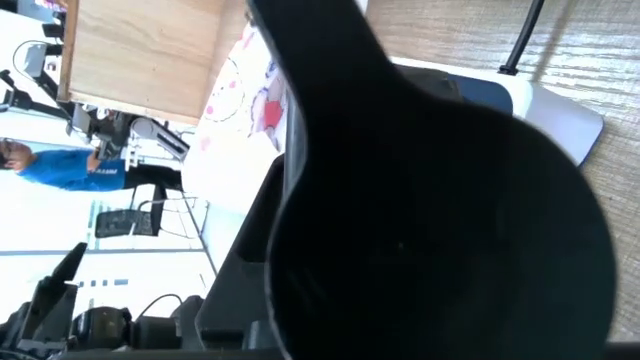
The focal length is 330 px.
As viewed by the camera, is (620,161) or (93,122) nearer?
(620,161)

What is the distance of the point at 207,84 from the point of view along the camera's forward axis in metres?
0.736

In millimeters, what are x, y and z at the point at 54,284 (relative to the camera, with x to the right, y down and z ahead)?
(-385, 154, 469)

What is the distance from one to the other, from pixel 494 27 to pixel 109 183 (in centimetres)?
315.1

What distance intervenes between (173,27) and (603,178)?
2.417ft

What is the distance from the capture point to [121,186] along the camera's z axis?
272.6 centimetres

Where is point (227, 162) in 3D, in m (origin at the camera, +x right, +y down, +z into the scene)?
(-0.114, -0.020, 0.404)

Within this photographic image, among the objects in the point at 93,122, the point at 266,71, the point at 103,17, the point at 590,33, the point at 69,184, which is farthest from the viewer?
the point at 69,184

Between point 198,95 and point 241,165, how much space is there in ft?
1.387

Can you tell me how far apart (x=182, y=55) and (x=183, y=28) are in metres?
0.053

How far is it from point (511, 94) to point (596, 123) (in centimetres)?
5.0

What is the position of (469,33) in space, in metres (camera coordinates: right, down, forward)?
(0.101, -0.098, 0.221)

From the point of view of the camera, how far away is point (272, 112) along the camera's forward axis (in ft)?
1.345

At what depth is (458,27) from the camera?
22.9 centimetres

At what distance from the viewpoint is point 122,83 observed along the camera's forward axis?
66.5 centimetres

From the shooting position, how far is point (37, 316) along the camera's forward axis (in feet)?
1.404

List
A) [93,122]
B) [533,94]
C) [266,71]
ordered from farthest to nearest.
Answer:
[93,122] → [266,71] → [533,94]

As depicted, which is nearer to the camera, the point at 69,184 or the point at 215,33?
the point at 215,33

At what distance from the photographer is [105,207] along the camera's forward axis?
3.076 metres

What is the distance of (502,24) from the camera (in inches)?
7.96

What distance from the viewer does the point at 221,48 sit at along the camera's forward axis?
0.711 metres

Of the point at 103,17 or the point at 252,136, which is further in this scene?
the point at 103,17

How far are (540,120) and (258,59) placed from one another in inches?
12.90
